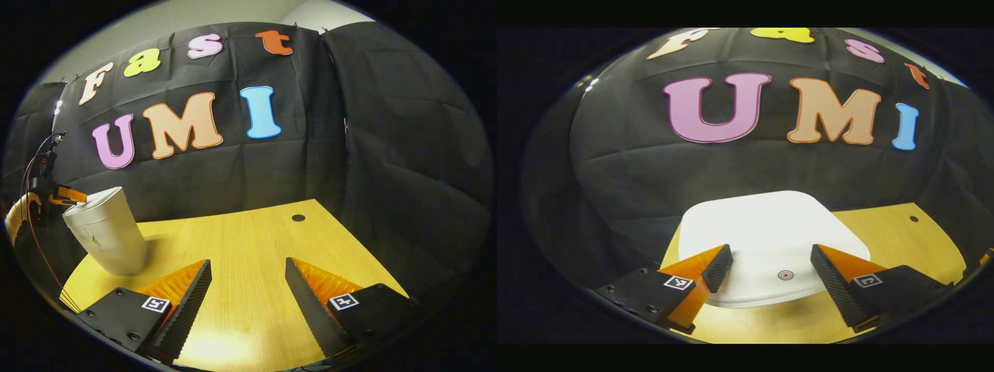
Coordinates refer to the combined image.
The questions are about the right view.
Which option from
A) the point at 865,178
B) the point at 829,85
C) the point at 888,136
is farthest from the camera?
the point at 865,178

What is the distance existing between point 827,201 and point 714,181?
46.3cm

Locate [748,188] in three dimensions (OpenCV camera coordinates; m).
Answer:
(0.012, 0.007, 0.583)

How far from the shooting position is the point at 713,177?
1.826 feet

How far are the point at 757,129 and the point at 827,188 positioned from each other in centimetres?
37.1

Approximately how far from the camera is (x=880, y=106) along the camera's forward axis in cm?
37.4

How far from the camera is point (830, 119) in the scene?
44.0cm

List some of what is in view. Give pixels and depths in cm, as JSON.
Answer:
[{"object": "desk", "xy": [894, 237], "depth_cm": 39.3}]

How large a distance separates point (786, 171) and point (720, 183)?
235mm

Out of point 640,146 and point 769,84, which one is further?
point 640,146

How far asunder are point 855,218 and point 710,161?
60.5 cm

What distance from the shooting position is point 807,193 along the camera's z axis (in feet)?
1.963

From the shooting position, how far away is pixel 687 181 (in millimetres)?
557

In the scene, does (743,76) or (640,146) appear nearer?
(743,76)

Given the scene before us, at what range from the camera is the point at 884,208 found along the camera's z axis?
0.562 metres

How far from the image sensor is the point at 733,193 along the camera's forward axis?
1.953ft

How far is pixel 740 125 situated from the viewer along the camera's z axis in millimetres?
468

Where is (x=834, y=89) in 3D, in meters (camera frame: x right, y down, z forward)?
(0.272, -0.361, 0.379)
